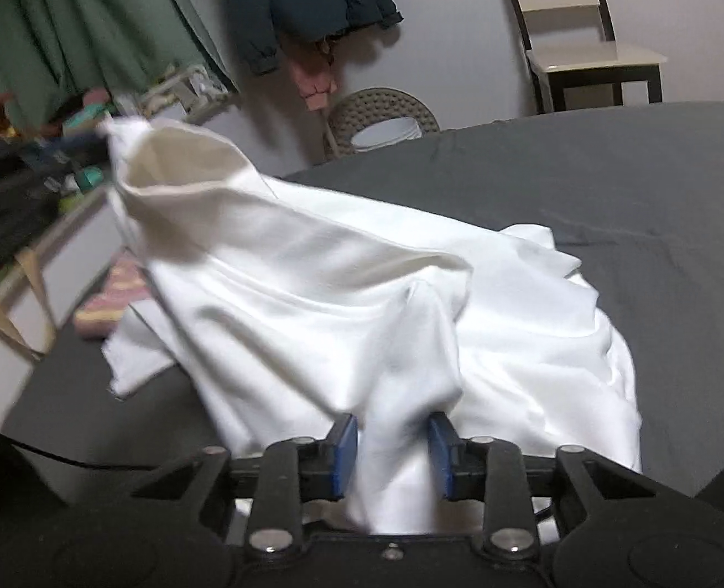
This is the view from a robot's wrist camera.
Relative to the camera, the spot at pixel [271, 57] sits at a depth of 108.4 cm.
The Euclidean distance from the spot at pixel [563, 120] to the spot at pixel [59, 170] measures 58.8 cm.
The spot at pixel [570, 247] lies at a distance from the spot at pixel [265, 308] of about 25.9 cm.
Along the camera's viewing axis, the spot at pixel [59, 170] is 14.8 cm out.
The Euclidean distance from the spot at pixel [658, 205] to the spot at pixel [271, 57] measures 115.1 cm.
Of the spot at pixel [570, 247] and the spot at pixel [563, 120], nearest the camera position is the spot at pixel [570, 247].
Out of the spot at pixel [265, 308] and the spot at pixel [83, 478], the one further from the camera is the spot at pixel [83, 478].
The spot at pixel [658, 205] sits 30.3 cm from the camera.
